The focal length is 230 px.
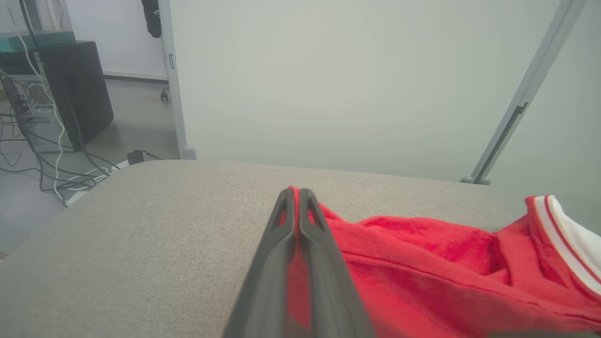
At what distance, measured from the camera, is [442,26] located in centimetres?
55.5

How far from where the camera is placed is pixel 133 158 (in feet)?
3.164

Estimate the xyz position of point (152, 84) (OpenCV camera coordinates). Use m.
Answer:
(-1.367, -0.756, 2.124)

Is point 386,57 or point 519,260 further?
point 386,57

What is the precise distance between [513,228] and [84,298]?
1.481 feet

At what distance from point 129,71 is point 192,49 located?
2.112 metres

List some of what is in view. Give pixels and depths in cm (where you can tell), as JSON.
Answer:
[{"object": "red cloth", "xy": [422, 262]}, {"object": "dark computer case", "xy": [61, 89], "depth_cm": 92.0}]

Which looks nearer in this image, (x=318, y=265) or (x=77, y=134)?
(x=318, y=265)

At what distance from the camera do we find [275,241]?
0.076 m

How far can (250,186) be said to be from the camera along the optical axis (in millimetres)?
363

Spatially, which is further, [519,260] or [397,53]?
[397,53]

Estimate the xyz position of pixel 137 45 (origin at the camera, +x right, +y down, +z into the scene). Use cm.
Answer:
(-144.9, -107.1, 201.0)

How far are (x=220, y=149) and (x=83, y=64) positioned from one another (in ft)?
3.213

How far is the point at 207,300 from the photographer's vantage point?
0.200m

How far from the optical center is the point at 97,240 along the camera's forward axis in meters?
0.250

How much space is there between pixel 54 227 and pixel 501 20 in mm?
950

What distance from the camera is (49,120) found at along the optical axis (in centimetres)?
91.6

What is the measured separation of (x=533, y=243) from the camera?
24.1 cm
